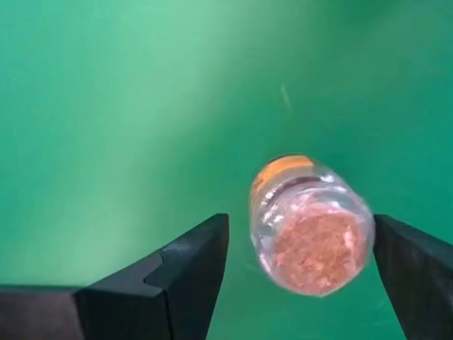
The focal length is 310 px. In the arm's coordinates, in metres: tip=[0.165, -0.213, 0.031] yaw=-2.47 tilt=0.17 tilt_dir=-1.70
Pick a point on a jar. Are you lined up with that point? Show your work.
Jar: pixel (310, 227)
Spot straight below the gripper: (291, 226)
Gap right in the image ≈ 0.000 m
Gap up in the image ≈ 0.009 m
Image right, in the arm's axes = (cos(yaw), sin(yaw)) = (cos(-2.47), sin(-2.47)) = (-0.783, -0.622)
Image up, in the arm's axes = (-sin(yaw), cos(yaw)) = (0.622, -0.783)
Move = gap right × image right + gap up × image up = 0.000 × (-0.783, -0.622) + 0.009 × (0.622, -0.783) = (0.006, -0.007) m
Target = tip + move = (0.165, -0.213) + (0.006, -0.007) = (0.171, -0.220) m
Distance to move = √(0.006² + (-0.007)²) = 0.009 m
Lined up (within 0.02 m)? 0.009 < 0.02, so yes
